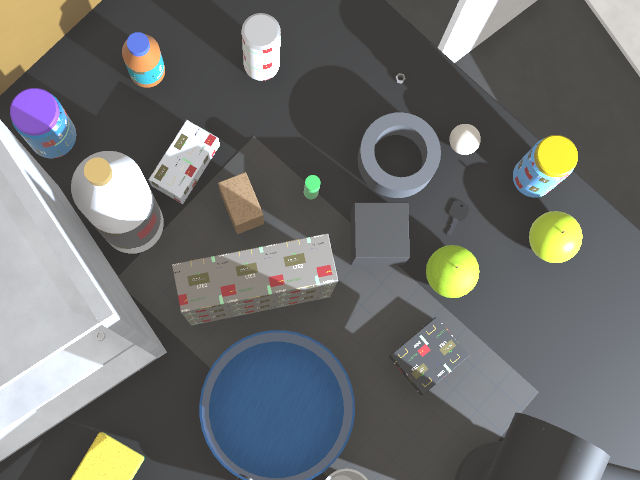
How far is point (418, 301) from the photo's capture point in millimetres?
1462

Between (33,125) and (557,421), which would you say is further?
(557,421)

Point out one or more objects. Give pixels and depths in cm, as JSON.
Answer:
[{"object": "bottle", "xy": [143, 60], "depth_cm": 141.1}]

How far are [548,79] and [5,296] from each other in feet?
5.69

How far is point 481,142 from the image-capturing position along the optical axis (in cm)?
151.0

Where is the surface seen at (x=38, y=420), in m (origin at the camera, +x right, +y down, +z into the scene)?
(-0.384, 0.246, 1.392)

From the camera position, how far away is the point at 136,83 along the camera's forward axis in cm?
149.4

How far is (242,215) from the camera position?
55.24 inches

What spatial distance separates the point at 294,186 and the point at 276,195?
2.9 centimetres

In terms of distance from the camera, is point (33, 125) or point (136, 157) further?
point (136, 157)

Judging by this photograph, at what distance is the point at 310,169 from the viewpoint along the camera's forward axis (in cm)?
148.9

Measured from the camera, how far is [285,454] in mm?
1410

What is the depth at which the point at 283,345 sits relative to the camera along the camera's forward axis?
1.44 metres

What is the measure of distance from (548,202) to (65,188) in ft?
2.30

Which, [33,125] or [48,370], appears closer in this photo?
[48,370]

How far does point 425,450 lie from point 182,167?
523 millimetres

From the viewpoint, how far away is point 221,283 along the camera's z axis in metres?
1.28

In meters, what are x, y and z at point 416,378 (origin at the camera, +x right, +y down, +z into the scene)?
(0.134, 0.192, 1.414)
